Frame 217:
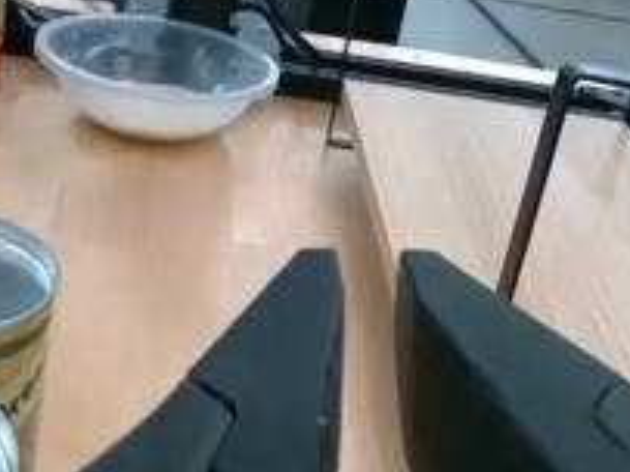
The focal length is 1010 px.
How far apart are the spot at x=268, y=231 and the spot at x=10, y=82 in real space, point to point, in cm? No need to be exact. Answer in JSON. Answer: {"value_cm": 25}
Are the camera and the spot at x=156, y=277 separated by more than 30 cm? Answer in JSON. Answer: {"value": true}
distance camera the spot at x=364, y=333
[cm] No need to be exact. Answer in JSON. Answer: {"value_cm": 47}
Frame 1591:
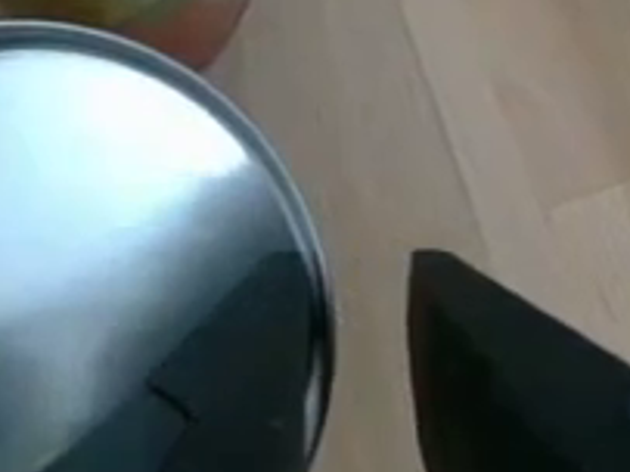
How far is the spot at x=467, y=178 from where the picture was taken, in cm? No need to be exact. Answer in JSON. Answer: {"value_cm": 22}
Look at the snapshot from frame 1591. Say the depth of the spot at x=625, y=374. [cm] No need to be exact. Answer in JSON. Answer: {"value_cm": 8}
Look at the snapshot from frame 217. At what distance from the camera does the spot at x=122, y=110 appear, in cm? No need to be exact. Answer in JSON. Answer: {"value_cm": 60}
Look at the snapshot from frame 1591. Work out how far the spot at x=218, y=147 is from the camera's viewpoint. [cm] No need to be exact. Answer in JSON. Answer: {"value_cm": 10}
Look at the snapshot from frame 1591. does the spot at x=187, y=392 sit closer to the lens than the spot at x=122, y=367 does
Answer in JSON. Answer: {"value": true}
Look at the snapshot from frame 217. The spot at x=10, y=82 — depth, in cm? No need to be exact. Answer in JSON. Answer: {"value_cm": 68}
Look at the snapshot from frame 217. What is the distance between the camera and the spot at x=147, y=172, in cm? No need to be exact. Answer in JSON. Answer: {"value_cm": 59}
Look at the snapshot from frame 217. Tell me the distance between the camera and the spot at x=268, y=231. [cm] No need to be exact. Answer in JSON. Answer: {"value_cm": 55}
